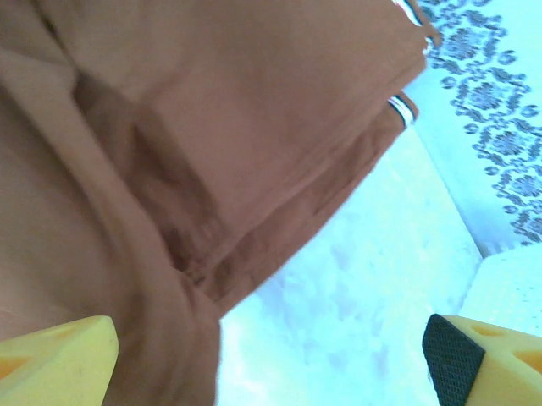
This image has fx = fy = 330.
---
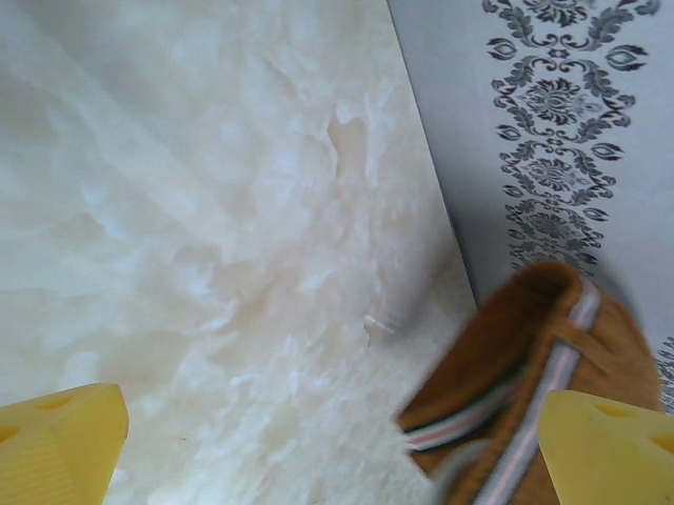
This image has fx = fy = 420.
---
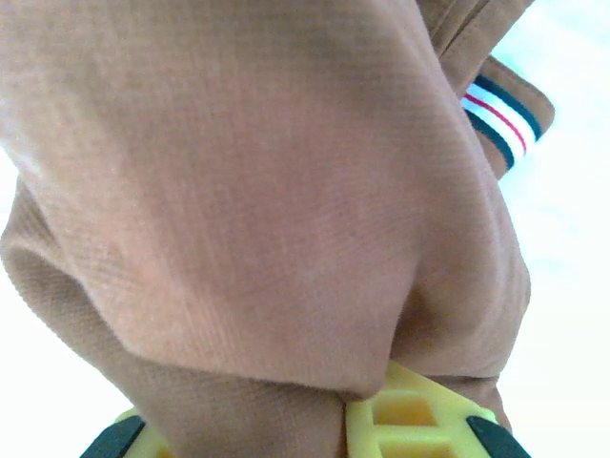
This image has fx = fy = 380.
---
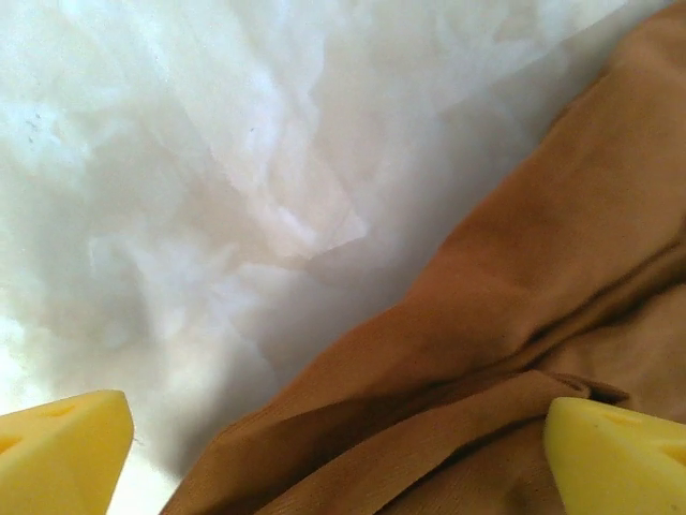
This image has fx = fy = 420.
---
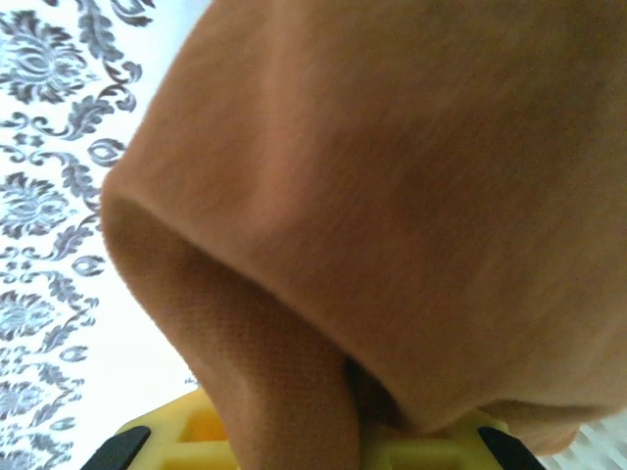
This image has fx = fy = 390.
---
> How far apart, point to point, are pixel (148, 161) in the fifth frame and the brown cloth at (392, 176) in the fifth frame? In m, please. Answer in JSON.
{"value_m": 0.036}
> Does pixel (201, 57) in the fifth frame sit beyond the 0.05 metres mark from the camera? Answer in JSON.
{"value": true}
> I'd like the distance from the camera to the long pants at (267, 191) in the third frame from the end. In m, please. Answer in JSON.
{"value_m": 0.054}
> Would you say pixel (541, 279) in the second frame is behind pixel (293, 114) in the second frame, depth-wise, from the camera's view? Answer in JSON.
{"value": true}
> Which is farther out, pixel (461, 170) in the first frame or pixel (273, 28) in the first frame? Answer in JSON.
{"value": "pixel (461, 170) in the first frame"}
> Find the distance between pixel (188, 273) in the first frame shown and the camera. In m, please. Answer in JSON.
{"value_m": 0.204}
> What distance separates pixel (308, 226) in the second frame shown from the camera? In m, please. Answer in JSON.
{"value_m": 0.219}
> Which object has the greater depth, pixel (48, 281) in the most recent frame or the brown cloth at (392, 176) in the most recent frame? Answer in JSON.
{"value": "pixel (48, 281) in the most recent frame"}
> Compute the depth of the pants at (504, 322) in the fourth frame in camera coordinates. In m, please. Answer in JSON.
{"value_m": 0.116}
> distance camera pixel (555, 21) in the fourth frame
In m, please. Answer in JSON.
{"value_m": 0.148}
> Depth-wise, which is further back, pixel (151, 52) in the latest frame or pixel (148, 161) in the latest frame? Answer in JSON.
{"value": "pixel (151, 52) in the latest frame"}
